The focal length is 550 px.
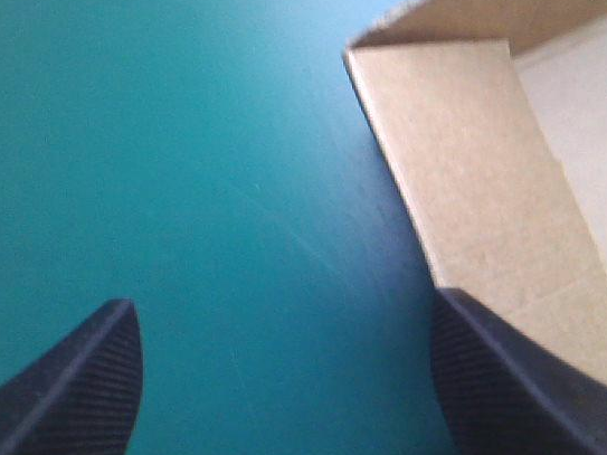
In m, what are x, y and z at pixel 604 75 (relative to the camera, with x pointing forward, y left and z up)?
(0.285, -0.152, 0.077)

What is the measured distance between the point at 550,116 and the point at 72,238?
292 mm

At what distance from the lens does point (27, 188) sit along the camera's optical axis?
1.198 feet

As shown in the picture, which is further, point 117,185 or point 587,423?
point 117,185

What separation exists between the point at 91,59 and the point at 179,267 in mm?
154

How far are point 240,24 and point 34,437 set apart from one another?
0.306 meters

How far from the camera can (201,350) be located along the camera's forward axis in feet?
1.093

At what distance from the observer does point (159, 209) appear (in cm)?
34.4

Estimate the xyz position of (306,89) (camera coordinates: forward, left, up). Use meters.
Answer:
(0.325, -0.002, 0.082)

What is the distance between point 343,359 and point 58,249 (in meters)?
0.196

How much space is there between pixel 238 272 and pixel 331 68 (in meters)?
0.133

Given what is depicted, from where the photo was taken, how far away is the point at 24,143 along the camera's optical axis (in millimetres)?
368

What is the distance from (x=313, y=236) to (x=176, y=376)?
0.118 m

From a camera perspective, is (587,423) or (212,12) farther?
(212,12)

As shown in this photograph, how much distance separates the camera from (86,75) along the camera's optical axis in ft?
1.183

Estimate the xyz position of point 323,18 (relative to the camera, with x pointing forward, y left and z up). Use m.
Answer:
(0.326, -0.012, 0.126)

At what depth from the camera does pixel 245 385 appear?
0.326 meters

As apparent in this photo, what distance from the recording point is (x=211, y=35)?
1.119 feet

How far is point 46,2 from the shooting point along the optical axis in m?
0.371

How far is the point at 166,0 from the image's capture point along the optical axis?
0.349 metres

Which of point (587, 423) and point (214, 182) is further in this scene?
point (214, 182)
